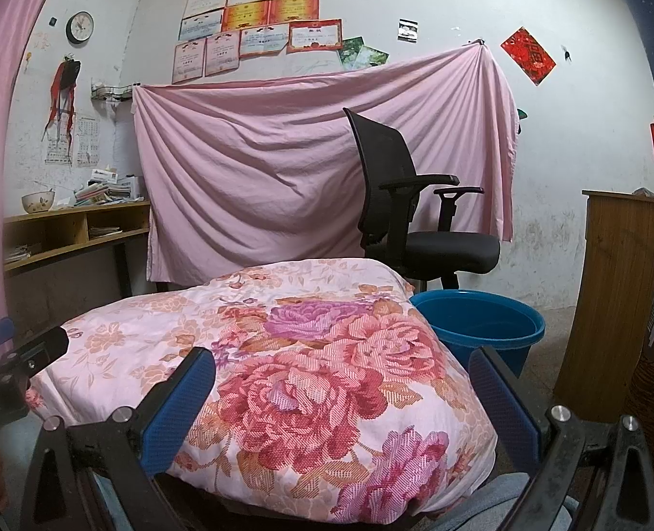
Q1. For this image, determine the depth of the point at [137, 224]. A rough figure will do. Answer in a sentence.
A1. The distance between the lens and the point at [137, 224] is 1.3 metres.

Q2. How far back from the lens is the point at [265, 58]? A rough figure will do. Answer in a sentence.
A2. The estimated depth of the point at [265, 58] from the camera is 1.2 metres.

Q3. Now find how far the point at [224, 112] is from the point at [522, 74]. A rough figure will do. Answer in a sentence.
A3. Taking depth into account, the point at [522, 74] and the point at [224, 112] are 1.6 metres apart.

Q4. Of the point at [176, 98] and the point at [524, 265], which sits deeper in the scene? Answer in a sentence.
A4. From the camera's viewpoint, the farther of the point at [176, 98] and the point at [524, 265] is the point at [524, 265].

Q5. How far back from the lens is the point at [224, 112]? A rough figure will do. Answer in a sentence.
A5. Looking through the camera, the point at [224, 112] is about 1.2 metres away.

